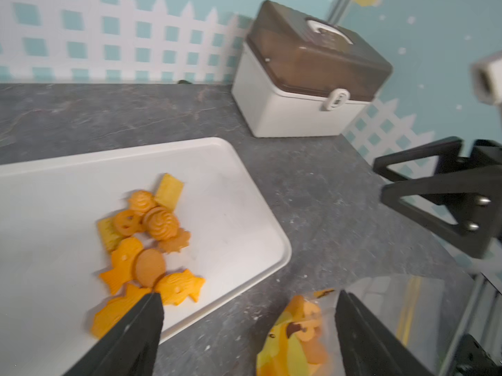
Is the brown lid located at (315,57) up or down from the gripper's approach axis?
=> up
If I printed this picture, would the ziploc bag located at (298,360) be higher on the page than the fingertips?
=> no
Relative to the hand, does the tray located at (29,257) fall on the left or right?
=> left
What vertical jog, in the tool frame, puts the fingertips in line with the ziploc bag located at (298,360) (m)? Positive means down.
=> 0.198
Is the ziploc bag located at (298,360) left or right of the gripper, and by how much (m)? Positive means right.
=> 0.056
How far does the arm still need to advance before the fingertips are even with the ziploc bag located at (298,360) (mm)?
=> 81
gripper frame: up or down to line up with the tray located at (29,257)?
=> down
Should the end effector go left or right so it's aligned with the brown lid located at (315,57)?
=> right
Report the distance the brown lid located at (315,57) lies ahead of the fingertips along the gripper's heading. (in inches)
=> 16.2
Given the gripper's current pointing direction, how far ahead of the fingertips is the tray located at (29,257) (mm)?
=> 134
